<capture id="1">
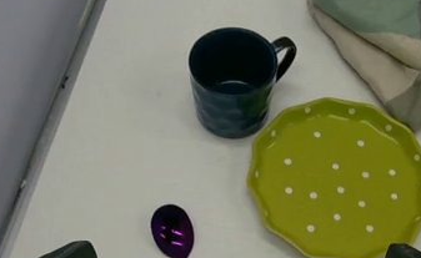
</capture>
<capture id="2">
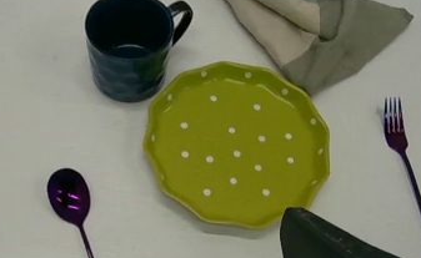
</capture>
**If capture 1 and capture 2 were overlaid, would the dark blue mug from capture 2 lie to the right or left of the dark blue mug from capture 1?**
Left

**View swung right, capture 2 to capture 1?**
No

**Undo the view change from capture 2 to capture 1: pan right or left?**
Right

